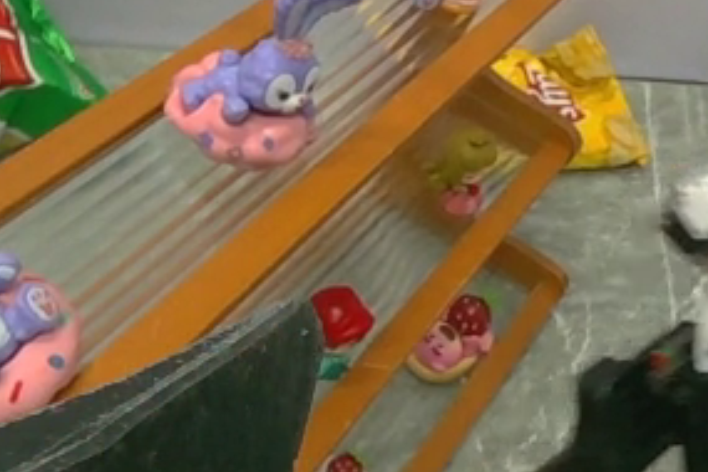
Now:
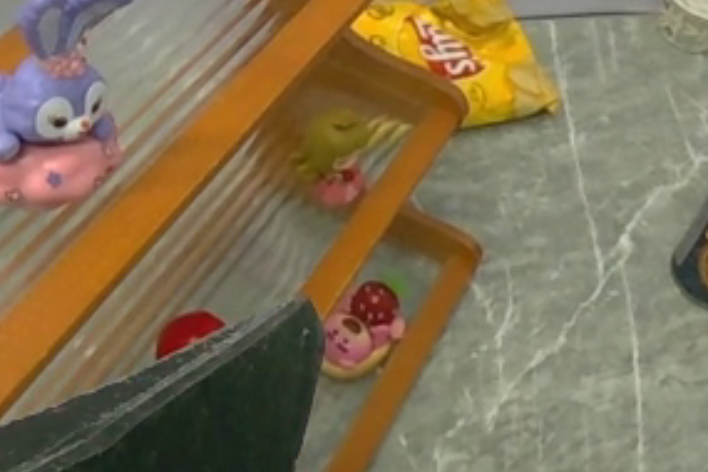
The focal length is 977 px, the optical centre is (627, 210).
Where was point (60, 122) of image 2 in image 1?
[284, 96]
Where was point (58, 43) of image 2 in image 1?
[296, 29]
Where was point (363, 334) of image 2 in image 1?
[456, 342]
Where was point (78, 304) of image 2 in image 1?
[275, 251]
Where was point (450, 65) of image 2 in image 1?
[555, 110]
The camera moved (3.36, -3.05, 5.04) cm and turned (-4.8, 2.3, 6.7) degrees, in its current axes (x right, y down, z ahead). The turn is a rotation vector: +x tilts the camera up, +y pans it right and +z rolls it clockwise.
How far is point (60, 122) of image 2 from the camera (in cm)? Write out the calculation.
Same point in image 1: (284, 96)
Lens distortion: small
Without the rotation = (284, 96) rotated by (4.8, -2.3, -6.7) degrees = (219, 54)
Disparity in x = 219 - 60 = 159 px
Pixels from centre = 219 - 627 = -408 px
Depth = (focal length · move right - pixels from centre · move ahead) / disparity = (977 · 3.36 - (-408) · 5.04) / 159 = (3282.72 - (-2056.32)) / 159 = 5339.04 / 159 = 33.6 cm
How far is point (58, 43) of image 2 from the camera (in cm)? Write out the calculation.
Same point in image 1: (296, 29)
Lens distortion: too large to triangulate
Depth by eye ≈ 32.0 cm
